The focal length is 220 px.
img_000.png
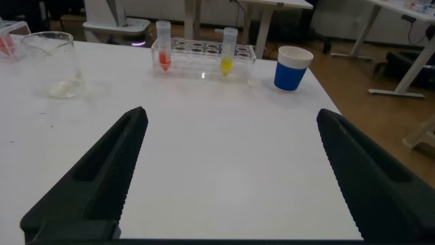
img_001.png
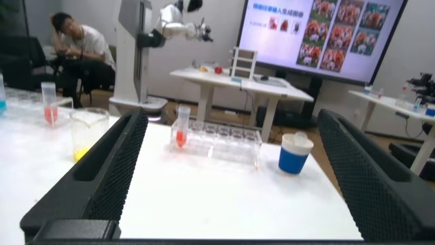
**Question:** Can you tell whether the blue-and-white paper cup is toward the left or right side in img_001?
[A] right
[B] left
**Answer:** A

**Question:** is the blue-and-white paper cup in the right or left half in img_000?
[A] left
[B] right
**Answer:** B

